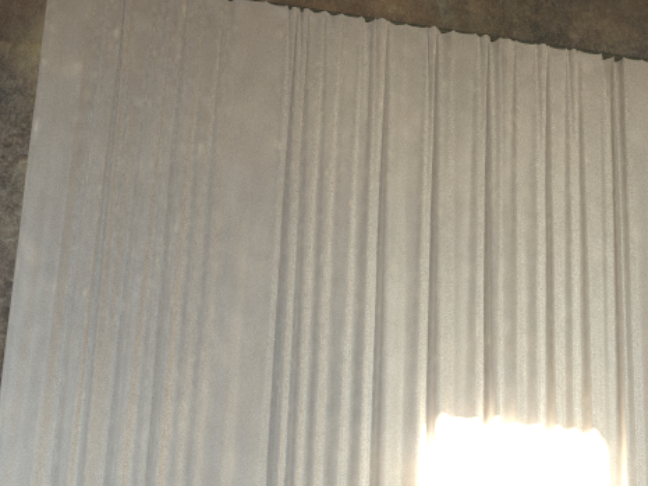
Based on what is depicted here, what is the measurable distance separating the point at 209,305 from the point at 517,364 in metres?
3.13

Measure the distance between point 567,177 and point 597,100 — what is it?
1.01 metres

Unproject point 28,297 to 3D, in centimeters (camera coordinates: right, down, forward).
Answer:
(-277, 50, 1138)

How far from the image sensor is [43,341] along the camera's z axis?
442 inches

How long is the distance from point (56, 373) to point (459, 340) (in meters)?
3.98

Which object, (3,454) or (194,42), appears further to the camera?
(194,42)

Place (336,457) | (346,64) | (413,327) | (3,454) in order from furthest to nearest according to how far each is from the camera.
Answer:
(346,64) → (413,327) → (336,457) → (3,454)

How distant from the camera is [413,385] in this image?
39.3ft

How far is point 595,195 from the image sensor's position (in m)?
13.3

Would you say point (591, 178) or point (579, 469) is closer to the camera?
point (579, 469)

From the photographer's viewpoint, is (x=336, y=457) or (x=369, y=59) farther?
(x=369, y=59)

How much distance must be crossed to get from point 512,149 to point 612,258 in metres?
1.54

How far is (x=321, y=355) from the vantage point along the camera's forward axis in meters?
11.8

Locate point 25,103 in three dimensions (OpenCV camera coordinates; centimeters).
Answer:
(-296, -137, 1230)

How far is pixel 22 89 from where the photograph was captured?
1236cm

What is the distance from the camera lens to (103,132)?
39.9 feet

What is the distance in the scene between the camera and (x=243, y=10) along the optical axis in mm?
13121

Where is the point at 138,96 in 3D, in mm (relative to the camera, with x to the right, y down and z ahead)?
(-1858, -1442, 12468)

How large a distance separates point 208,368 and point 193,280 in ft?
2.91

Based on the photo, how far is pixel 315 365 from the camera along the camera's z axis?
1181cm

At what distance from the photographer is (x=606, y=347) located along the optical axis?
41.7ft

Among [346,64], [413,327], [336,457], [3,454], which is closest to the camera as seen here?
[3,454]

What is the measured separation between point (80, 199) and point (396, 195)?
126 inches
